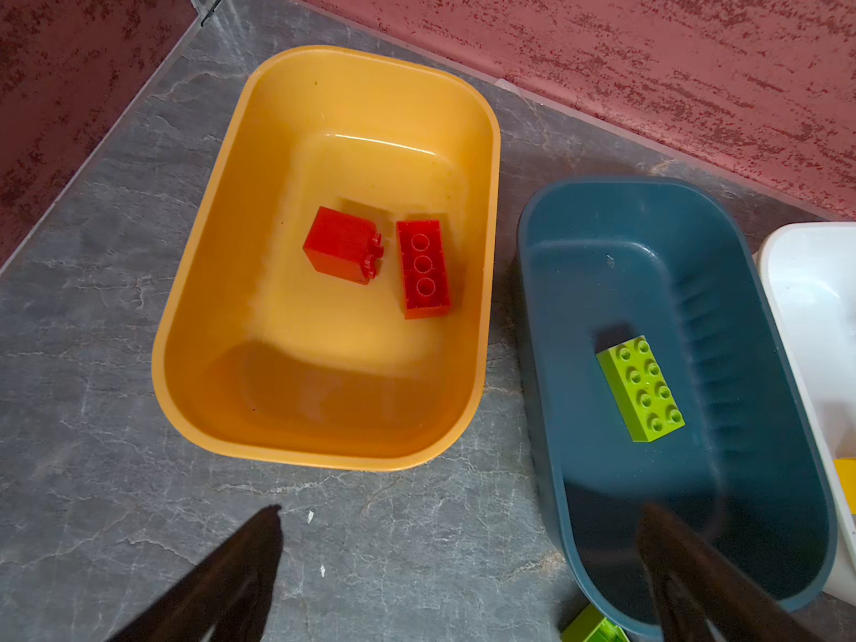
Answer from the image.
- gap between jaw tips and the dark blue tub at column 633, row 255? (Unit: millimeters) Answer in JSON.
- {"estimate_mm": 276}
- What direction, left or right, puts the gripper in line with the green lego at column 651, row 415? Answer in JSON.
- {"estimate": "right"}
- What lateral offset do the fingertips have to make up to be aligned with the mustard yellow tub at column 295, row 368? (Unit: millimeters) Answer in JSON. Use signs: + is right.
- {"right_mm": -108}
